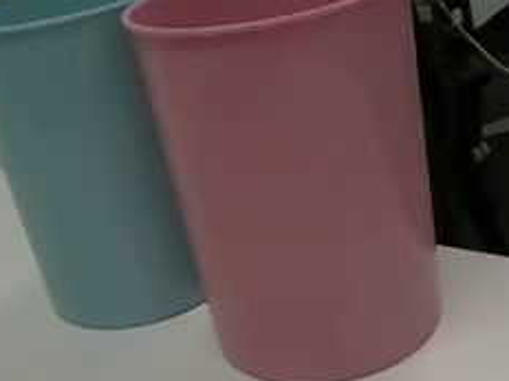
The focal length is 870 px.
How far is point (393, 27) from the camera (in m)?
0.446
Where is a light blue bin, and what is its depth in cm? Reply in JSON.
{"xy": [67, 109], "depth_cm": 53.5}
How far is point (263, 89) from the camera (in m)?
0.428
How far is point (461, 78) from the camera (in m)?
1.063
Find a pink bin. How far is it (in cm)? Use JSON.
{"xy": [291, 133], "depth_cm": 43.8}
